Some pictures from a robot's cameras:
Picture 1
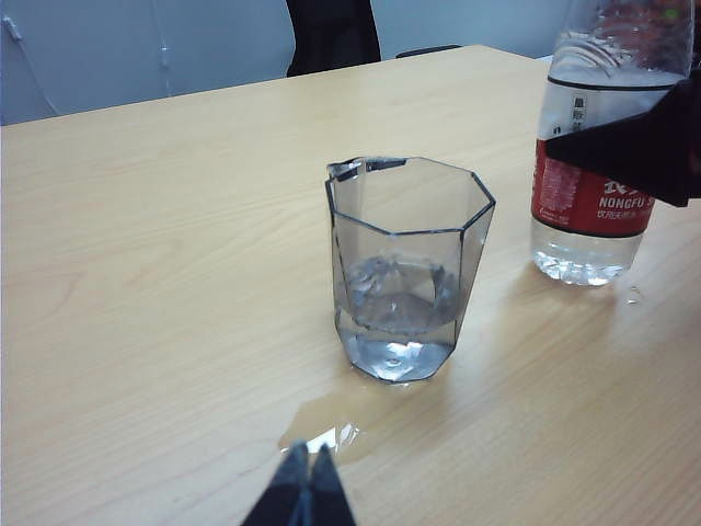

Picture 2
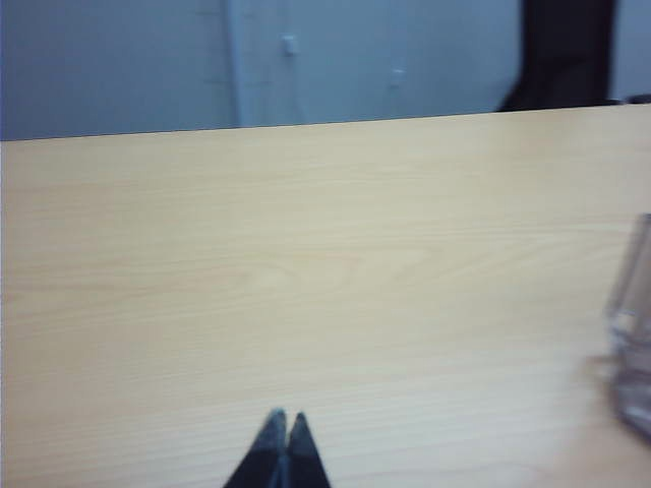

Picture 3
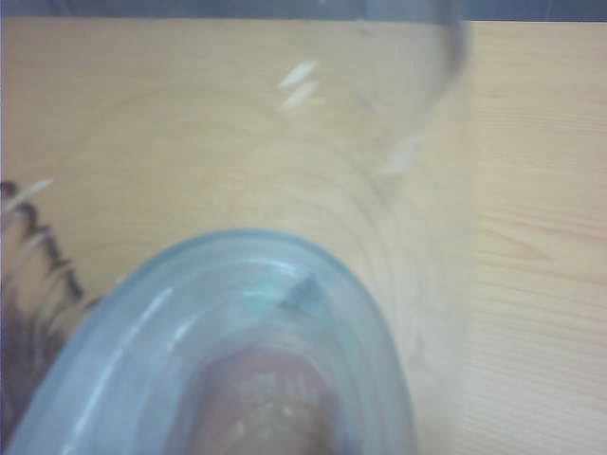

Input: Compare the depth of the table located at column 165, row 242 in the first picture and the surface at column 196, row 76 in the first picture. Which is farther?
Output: surface at column 196, row 76 in the first picture
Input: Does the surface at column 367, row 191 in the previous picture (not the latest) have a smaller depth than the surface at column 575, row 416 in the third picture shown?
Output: No.
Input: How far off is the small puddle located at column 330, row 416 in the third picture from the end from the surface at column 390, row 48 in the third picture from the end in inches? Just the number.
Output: 83.7
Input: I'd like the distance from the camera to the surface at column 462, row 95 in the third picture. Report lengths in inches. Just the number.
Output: 15.4
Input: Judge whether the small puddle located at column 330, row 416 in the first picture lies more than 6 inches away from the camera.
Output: Yes.
